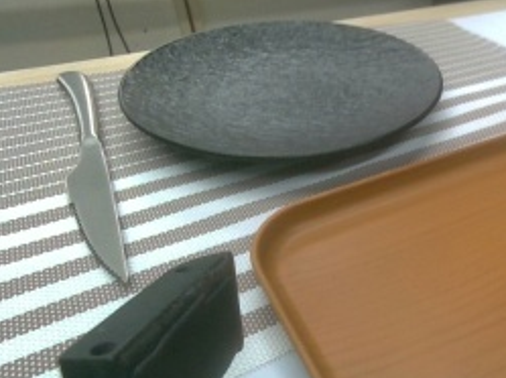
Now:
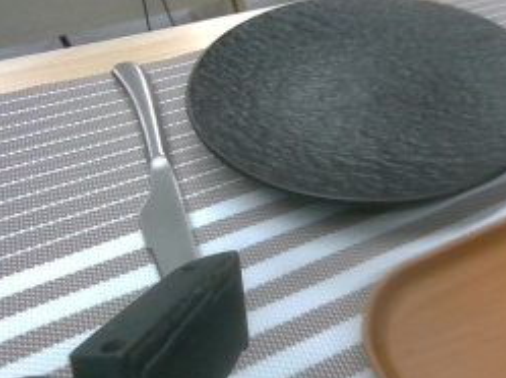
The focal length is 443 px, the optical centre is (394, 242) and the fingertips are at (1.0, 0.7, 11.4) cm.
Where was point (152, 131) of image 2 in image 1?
[87, 119]
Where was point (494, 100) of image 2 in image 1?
[394, 93]
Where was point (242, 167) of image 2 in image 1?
[162, 135]
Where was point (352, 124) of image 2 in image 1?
[269, 114]
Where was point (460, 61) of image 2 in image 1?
[369, 68]
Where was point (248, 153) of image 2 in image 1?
[170, 128]
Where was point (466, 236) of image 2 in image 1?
[356, 185]
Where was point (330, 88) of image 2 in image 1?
[253, 88]
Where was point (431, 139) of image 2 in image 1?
[337, 121]
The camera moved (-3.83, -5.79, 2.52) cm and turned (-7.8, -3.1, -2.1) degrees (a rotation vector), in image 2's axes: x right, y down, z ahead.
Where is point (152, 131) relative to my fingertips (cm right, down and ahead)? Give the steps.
In image 1: (87, 119)
Lens distortion: small
Corrected for the turn = (87, 119) rotated by (7.8, 3.1, 2.1) degrees = (113, 46)
Disparity in y = 46 - 131 = -85 px
Pixels from centre = 46 - 242 = -196 px
Depth = (focal length * move down - pixels from centre * move ahead) / disparity = (443 * (-5.79) - (-196) * 2.52) / (-85) = (-2564.97 - (-493.92)) / (-85) = -2071.05 / (-85) = 24.4 cm
Right of the camera ≈ -13.5 cm
Down from the camera ≈ -6.2 cm
From the fingertips = (right, down, depth) - fingertips = (-13.5, -6.2, 24.4) - (1.0, 0.7, 11.4) = (-14.5, -6.9, 13.0) cm
Between the fingers? no
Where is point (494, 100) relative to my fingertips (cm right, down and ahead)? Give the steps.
In image 1: (394, 93)
Lens distortion: small
Corrected for the turn = (394, 93) rotated by (7.8, 3.1, 2.1) degrees = (426, 22)
Disparity in y = 22 - 100 = -78 px
Pixels from centre = 22 - 242 = -220 px
Depth = (focal length * move down - pixels from centre * move ahead) / disparity = (443 * (-5.79) - (-220) * 2.52) / (-78) = (-2564.97 - (-554.4)) / (-78) = -2010.57 / (-78) = 25.8 cm
Right of the camera = (x - centre x) * depth / focal length = (494 - 394) * 25.8 / 443 = 5.8 cm
Down from the camera = (y - centre y) * depth / focal length = (100 - 242) * 25.8 / 443 = -8.3 cm
From the fingertips = (right, down, depth) - fingertips = (5.8, -8.3, 25.8) - (1.0, 0.7, 11.4) = (4.8, -9.0, 14.4) cm
Between the fingers? no
